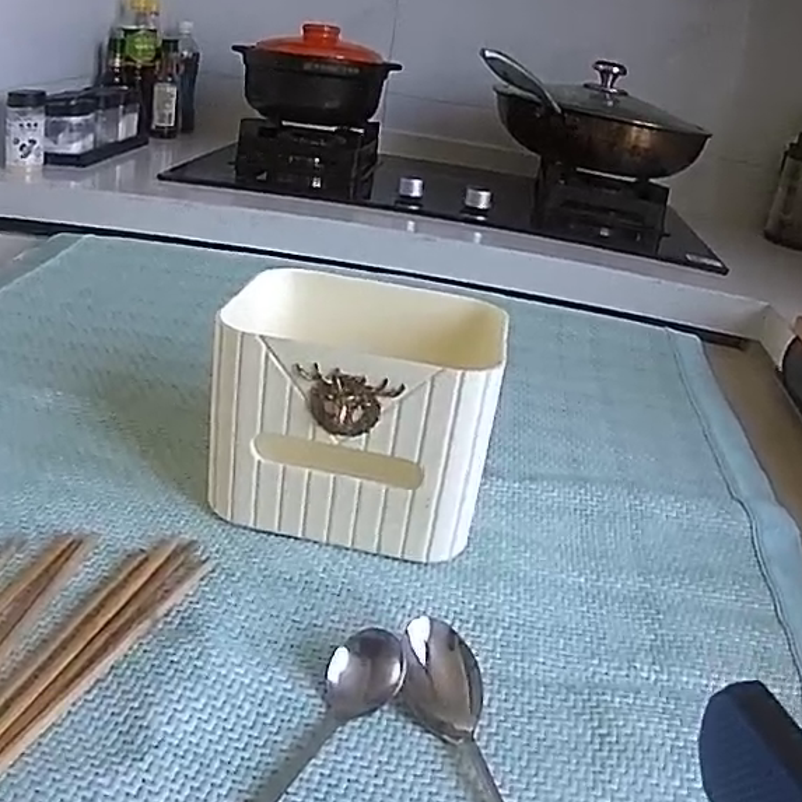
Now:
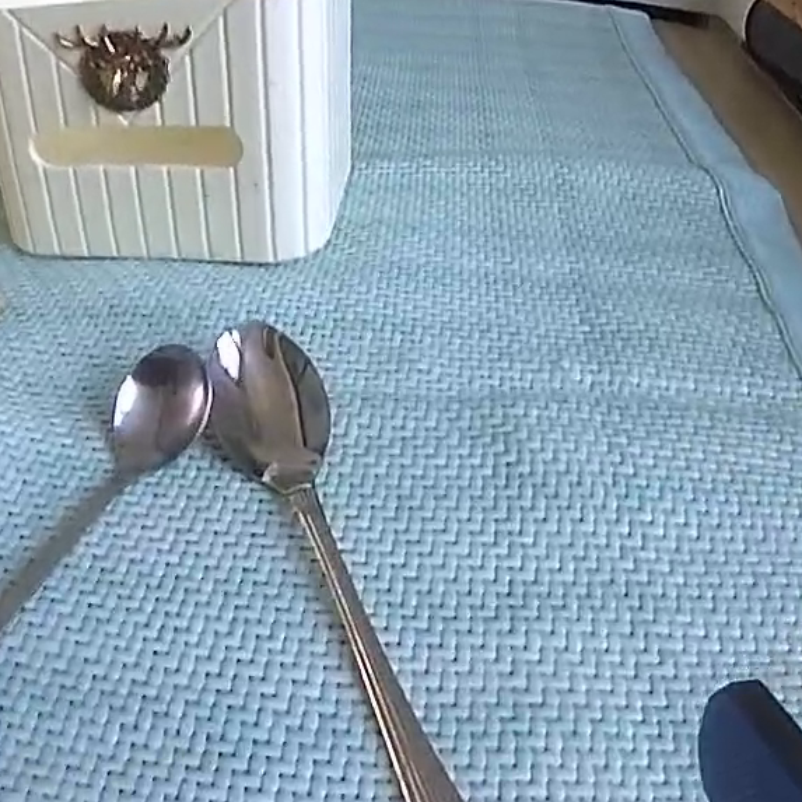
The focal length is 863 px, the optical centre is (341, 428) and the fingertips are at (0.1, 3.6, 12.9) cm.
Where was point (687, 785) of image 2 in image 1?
out of view
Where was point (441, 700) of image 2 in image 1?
out of view
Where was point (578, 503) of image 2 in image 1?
[647, 764]
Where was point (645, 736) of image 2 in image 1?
out of view
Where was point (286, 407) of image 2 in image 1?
[459, 686]
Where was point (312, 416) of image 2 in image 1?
[476, 693]
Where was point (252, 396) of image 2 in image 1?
[435, 676]
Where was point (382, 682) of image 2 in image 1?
out of view
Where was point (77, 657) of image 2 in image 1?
out of view
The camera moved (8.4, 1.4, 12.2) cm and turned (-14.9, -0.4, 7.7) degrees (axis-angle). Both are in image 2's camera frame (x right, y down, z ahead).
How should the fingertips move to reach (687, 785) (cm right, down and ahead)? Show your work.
Match in image 1: out of view, so can't triangulate
Estimated depth: about 19.5 cm
Right of the camera: about 8.9 cm
Down from the camera: about 9.2 cm
From the fingertips = (right, down, depth) - fingertips = (8.9, 9.2, 19.5) - (0.1, 3.6, 12.9) = (8.8, 5.6, 6.6) cm
If I closed now, would that point be between the fingertips? no
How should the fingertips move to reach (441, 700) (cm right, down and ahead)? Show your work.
Match in image 1: out of view, so can't triangulate
Estimated depth: about 21.8 cm
Right of the camera: about 2.6 cm
Down from the camera: about 7.2 cm
From the fingertips = (right, down, depth) - fingertips = (2.6, 7.2, 21.8) - (0.1, 3.6, 12.9) = (2.5, 3.6, 8.9) cm
If I closed now, would that point be between the fingertips? no
